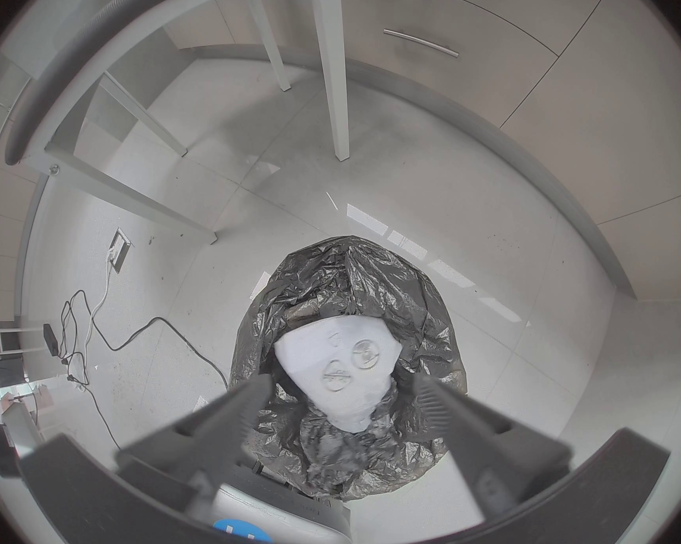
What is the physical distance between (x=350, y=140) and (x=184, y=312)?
1.962 ft

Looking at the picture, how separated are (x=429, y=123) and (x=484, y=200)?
25.5 cm

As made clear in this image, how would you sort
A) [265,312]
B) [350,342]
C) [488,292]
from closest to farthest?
[350,342]
[265,312]
[488,292]

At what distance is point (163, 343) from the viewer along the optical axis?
421 mm

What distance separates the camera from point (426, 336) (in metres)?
0.165

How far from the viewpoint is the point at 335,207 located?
438mm

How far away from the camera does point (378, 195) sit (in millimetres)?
438

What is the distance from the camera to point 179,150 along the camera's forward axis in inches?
17.58

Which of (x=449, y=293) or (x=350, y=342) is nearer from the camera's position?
(x=350, y=342)

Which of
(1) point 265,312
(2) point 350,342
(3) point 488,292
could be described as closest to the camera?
(2) point 350,342

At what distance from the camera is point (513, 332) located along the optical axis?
39.6 centimetres

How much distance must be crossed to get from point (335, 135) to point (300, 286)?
13.66 inches

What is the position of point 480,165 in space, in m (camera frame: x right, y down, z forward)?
(0.372, -0.284, 0.438)

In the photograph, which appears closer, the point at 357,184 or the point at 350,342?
the point at 350,342

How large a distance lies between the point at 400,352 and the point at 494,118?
524 mm

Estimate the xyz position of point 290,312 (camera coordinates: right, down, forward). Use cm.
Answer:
(-4.2, 3.4, 16.7)

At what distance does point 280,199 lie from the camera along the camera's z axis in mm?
445

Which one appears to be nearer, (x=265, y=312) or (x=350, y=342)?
(x=350, y=342)

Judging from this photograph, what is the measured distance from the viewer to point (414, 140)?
44.9cm

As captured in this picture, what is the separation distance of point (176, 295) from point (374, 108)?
723 mm

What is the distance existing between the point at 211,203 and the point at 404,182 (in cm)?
47.8

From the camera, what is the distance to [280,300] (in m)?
0.172

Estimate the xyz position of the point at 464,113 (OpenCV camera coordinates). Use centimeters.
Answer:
(31.3, -39.9, 38.3)
